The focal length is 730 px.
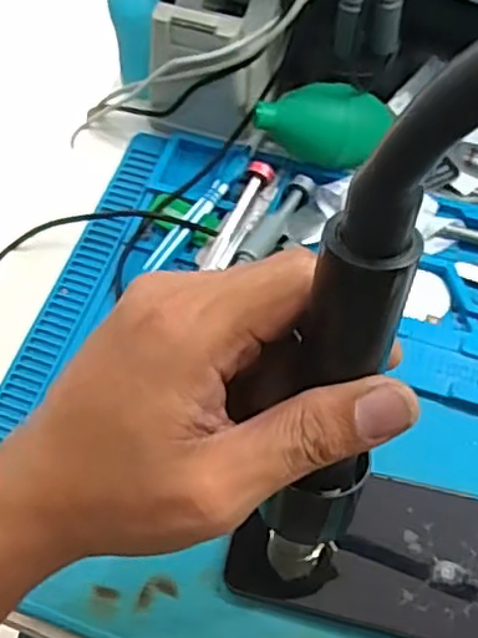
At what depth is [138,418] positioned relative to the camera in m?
0.214

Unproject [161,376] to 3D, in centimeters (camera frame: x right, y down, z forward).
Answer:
(-2.3, 1.7, 21.6)

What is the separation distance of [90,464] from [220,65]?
0.313 meters

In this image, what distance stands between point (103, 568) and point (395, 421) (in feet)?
0.696

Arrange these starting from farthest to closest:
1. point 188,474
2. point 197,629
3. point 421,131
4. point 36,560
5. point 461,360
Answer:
point 461,360 → point 197,629 → point 36,560 → point 188,474 → point 421,131

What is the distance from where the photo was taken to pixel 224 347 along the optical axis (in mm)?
222

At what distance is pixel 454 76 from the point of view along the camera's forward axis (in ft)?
0.546

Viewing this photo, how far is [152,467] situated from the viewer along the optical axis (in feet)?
0.701

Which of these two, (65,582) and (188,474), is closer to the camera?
(188,474)

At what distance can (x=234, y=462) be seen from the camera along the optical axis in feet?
0.710

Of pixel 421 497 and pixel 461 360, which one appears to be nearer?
pixel 421 497

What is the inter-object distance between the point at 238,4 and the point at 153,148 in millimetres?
107

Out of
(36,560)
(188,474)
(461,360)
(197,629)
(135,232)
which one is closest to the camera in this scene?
(188,474)

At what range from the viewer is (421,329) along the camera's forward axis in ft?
1.432

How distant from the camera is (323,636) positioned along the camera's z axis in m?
0.356

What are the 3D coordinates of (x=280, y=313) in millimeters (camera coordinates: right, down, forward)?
(13, -1, 229)

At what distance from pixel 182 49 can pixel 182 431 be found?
32.0 centimetres

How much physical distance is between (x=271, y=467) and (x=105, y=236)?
296mm

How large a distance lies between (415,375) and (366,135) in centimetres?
15.7

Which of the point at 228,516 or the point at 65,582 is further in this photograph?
the point at 65,582

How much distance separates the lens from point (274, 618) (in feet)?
1.174

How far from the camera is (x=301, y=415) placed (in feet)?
0.724

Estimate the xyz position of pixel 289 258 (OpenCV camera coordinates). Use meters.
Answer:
(0.016, -0.019, 0.235)
